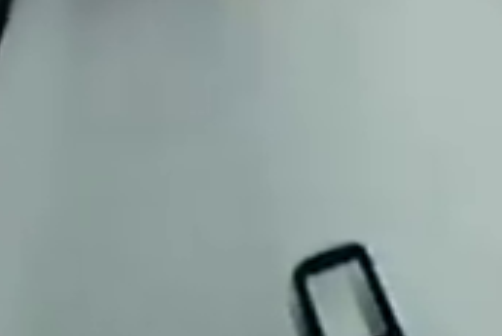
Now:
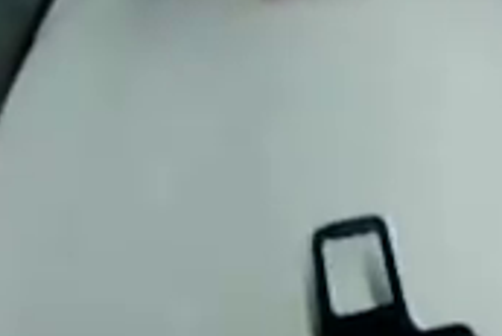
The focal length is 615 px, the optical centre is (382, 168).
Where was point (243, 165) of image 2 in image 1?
[227, 169]
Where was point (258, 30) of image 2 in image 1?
[225, 16]
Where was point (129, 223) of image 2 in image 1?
[116, 243]
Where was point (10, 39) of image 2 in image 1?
out of view
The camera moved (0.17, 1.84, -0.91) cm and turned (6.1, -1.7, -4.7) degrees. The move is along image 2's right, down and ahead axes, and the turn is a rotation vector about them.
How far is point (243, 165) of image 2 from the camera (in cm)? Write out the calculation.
Match in image 1: (227, 169)
Lens distortion: small
Corrected for the turn = (227, 169) rotated by (-6.1, 1.7, 4.7) degrees = (243, 222)
Parallax in y = 222 − 165 = 57 px
Pixels from centre = 222 − 168 = 54 px
Depth = (focal length × move down − pixels from centre × move ahead) / parallax = (615 × 1.84 − 54 × (-0.91)) / 57 = (1131.6 − (-49.14)) / 57 = 1180.74 / 57 = 20.7 cm
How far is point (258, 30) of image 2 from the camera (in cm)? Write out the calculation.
Match in image 1: (225, 16)
Lens distortion: too large to triangulate
Depth ≈ 27.5 cm
